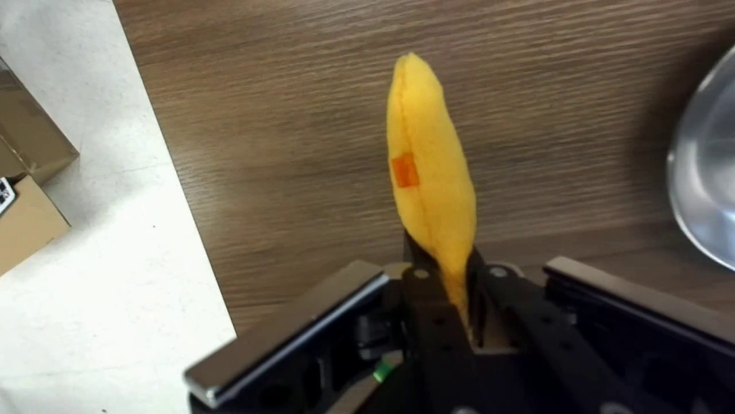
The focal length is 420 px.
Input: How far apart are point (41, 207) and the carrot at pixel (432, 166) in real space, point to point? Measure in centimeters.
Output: 110.3 cm.
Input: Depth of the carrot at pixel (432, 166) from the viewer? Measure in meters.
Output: 0.147 m.
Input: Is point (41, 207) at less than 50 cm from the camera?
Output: No.
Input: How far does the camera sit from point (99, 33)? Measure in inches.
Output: 36.9 in.
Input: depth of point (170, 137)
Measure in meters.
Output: 0.253 m.
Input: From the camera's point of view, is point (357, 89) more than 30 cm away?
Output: No.
